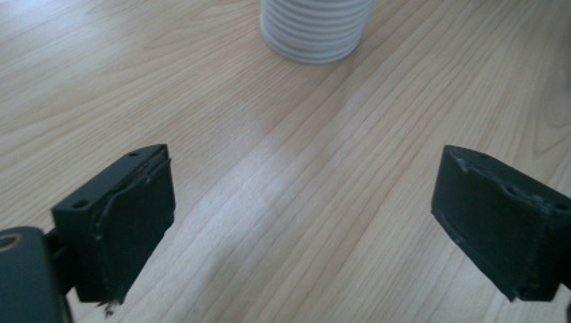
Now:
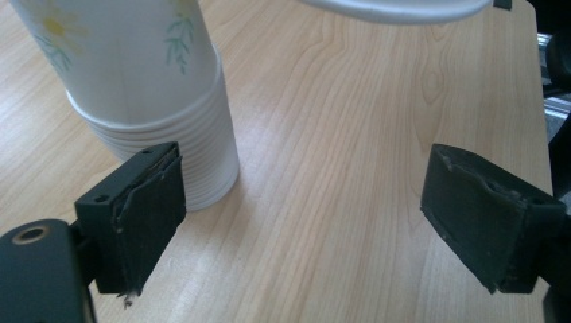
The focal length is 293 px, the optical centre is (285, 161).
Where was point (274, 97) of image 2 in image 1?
out of view
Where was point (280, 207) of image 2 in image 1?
[393, 88]
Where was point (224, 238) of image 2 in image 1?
[329, 95]
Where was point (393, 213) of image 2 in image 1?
[517, 132]
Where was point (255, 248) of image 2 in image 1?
[359, 113]
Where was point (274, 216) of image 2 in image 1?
[385, 93]
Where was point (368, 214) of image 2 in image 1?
[487, 124]
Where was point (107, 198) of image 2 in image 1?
on the gripper
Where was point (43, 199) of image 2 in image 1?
[165, 12]
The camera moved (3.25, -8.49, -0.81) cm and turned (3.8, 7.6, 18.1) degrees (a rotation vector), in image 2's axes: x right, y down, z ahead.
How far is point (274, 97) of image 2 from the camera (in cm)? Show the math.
Same point in image 1: out of view, so can't triangulate
Depth ≈ 26.6 cm
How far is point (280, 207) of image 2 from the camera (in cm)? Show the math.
Same point in image 1: (393, 88)
Lens distortion: small
With the camera's turn undone = (393, 88) rotated by (-3.8, -7.6, -18.1) degrees = (327, 88)
Disparity in y = 88 − 207 = -119 px
Pixels from centre = 88 − 161 = -73 px
Depth = (focal length × move down − pixels from centre × move ahead) / disparity = (293 × (-8.49) − (-73) × (-0.81)) / (-119) = (-2487.57 − 59.13) / (-119) = -2546.7 / (-119) = 21.4 cm
